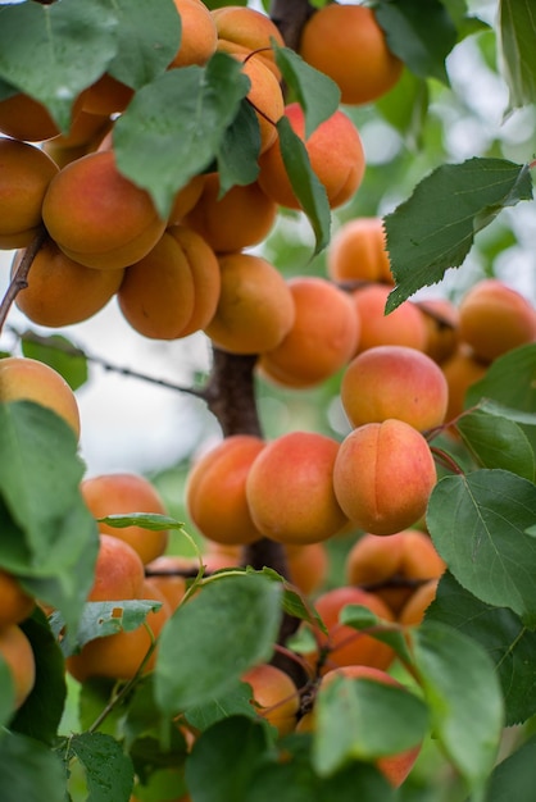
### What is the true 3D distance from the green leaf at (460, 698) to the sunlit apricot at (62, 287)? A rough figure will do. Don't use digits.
twenty-seven centimetres

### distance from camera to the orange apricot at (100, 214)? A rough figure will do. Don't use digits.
sixty-one centimetres

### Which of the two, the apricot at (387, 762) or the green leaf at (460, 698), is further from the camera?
the apricot

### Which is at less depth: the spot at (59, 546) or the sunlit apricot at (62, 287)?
the spot at (59, 546)

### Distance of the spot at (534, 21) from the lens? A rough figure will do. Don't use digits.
seventy-four centimetres

